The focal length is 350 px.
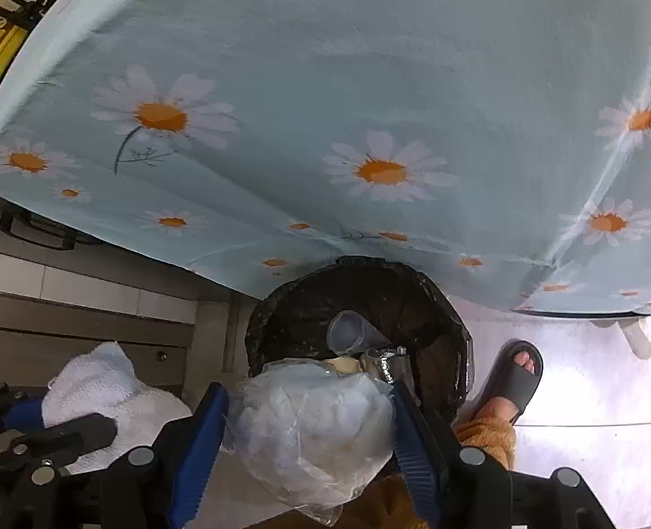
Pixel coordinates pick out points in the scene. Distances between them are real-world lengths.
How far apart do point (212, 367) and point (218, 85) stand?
1039 mm

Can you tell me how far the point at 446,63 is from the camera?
83 mm

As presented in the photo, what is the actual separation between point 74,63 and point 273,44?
6.8 cm

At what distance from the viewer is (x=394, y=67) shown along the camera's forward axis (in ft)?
0.292

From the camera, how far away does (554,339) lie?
716 mm

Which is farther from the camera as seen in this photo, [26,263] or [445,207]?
[26,263]

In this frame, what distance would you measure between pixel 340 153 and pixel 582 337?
87.0cm

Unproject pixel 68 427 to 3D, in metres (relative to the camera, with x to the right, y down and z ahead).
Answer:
(-0.113, 0.069, 0.109)

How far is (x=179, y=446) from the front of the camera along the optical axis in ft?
0.243

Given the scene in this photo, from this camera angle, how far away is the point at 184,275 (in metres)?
1.029

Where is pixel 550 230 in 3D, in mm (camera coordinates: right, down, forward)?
(133, -24, 174)

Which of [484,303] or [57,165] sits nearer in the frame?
[57,165]

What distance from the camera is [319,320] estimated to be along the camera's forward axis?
0.443 m

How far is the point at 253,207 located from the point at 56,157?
132mm

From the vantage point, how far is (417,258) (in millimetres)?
298

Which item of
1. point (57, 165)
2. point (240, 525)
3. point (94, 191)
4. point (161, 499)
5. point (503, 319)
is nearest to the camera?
point (161, 499)

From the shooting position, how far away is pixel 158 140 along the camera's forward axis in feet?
0.451

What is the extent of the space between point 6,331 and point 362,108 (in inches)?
31.73

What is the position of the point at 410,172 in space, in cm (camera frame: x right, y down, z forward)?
(3.8, -4.2, 15.1)

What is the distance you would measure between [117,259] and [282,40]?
884 millimetres

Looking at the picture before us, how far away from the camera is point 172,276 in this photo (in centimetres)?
97.9

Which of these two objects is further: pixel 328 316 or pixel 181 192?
pixel 328 316

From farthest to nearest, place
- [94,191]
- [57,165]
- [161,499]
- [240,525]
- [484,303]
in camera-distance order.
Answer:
[240,525] → [484,303] → [94,191] → [57,165] → [161,499]
